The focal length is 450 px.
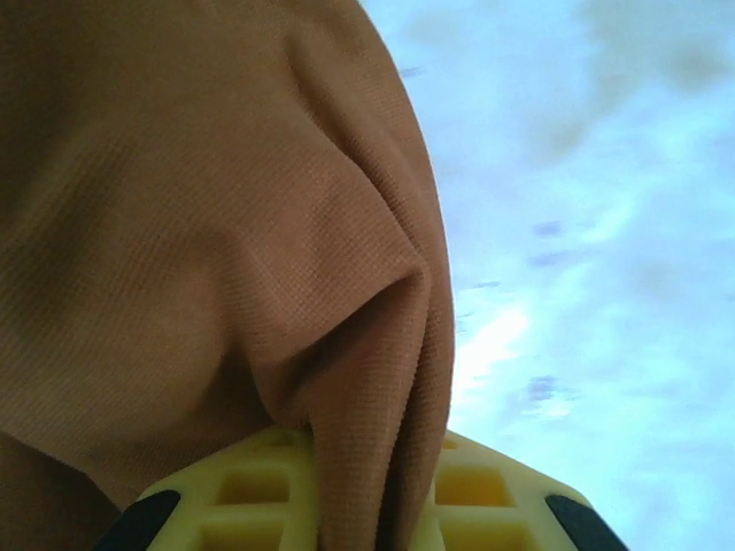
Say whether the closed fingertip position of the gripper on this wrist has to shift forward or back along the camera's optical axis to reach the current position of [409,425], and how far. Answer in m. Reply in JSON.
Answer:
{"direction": "back", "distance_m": 0.028}

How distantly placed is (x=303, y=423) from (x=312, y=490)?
14 millimetres

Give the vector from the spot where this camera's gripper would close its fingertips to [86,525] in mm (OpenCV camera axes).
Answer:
(-66, 25, 13)

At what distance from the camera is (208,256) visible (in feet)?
0.230

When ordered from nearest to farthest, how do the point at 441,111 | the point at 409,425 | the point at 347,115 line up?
the point at 409,425 < the point at 347,115 < the point at 441,111

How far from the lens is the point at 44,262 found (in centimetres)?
6.9

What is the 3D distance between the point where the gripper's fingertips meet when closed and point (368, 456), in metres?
0.037

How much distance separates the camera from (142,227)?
6.9 centimetres

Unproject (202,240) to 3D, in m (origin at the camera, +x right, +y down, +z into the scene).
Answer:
(-0.024, -0.006, 0.069)

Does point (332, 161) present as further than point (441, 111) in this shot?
No

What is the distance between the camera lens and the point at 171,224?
0.069 metres

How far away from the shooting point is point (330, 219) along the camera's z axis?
0.242 feet

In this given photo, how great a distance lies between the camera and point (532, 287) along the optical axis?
0.146 metres

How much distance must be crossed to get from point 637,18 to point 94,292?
0.188m

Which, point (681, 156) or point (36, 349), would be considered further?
point (681, 156)

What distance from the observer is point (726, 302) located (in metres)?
0.165

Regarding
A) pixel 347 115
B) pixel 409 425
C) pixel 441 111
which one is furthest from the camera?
pixel 441 111

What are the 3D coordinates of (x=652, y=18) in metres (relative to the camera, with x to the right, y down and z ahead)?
(0.103, -0.092, 0.157)

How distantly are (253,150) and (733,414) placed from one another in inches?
7.66

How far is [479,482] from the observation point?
71 mm

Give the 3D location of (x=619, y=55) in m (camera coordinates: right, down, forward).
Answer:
(0.090, -0.077, 0.154)

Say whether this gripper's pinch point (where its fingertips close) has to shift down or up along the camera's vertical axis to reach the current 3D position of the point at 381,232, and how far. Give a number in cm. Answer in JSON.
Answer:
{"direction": "up", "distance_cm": 4.2}

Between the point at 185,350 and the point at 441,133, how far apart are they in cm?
10.1

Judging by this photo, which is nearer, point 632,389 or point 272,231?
point 272,231

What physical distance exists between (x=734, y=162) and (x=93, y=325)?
0.690 ft

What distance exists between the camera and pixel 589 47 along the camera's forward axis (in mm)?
152

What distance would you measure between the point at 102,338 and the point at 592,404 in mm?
148
